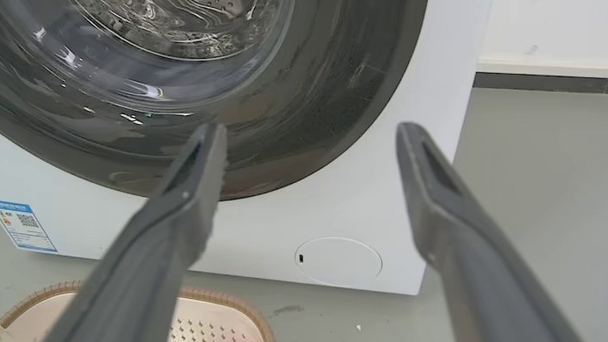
### Which is farther from the spot the photo was taken from, the laundry basket at x=223, y=331 or the spot at pixel x=112, y=12?
The laundry basket at x=223, y=331.

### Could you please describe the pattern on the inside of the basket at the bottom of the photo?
The inside of the basket is dotted with rows of small holes.

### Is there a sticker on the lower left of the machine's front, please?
Yes, there is.

### Who's farther from the camera here, the spot at pixel x=219, y=14 or the spot at pixel x=192, y=167?
The spot at pixel x=219, y=14.

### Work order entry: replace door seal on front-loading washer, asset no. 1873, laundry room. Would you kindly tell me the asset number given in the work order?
Asset no. 1873

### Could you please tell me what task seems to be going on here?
The gripper seems to be working at a front-loading washing machine, probably to do laundry.

### Is the spot at pixel x=404, y=112 farther from the camera than the spot at pixel x=361, y=206?
No.

